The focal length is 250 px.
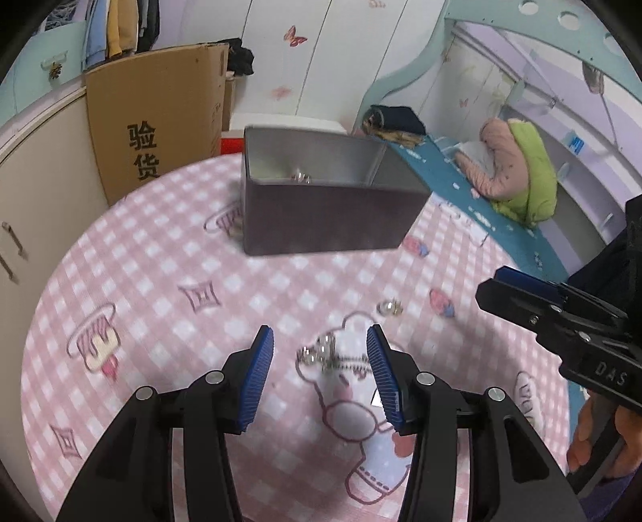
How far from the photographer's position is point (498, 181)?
1066 millimetres

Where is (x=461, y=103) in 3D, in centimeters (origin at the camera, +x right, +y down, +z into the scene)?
(101.0, -119.9, 129.1)

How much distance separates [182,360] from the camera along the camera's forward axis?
12.6 centimetres

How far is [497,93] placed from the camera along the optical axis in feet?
3.88

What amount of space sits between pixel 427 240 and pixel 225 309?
21.4cm

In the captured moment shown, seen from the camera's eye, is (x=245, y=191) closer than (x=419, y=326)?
Yes

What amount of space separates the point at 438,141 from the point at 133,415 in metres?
1.91

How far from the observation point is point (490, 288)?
11.4 cm

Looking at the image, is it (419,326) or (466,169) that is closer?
(419,326)

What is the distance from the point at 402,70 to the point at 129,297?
1.67m

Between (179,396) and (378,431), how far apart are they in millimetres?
118

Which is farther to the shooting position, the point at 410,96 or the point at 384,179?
the point at 410,96

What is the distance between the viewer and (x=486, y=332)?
0.20m

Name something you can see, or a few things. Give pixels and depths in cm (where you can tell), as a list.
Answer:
- cardboard box (157, 117): 51.9 cm
- dark open box (321, 209): 16.5 cm
- chain (325, 355)
- blue cover (461, 188): 112.9 cm
- pink checked cloth (160, 281): 15.3 cm
- small pearl earring (388, 308): 18.8 cm

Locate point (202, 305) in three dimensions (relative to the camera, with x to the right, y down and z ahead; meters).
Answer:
(-0.081, 0.025, 0.152)

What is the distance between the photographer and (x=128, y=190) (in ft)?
2.23

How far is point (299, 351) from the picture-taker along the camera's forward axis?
0.15 m

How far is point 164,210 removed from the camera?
0.634 ft
